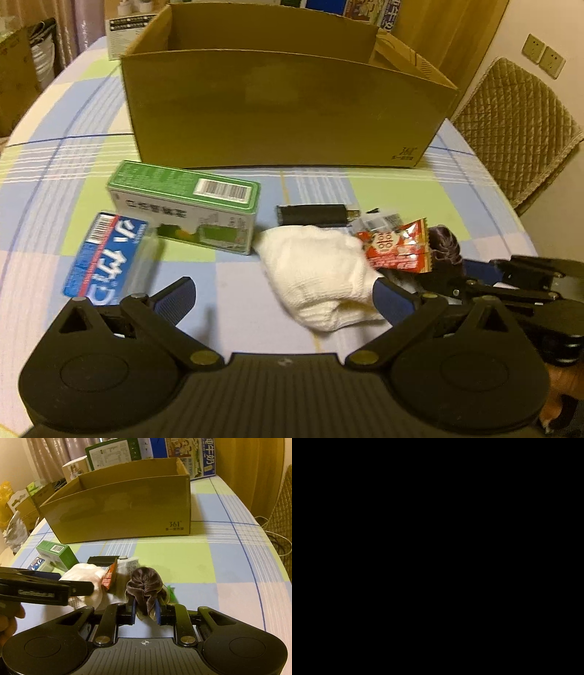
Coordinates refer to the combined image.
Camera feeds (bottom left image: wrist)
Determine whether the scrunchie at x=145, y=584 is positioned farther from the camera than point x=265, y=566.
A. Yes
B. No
B
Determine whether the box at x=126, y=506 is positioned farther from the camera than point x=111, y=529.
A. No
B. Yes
A
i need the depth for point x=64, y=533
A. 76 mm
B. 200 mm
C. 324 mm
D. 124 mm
C
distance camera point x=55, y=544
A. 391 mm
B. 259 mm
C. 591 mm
B
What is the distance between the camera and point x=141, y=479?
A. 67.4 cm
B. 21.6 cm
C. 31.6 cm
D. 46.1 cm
B
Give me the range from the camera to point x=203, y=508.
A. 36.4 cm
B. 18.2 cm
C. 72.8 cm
A
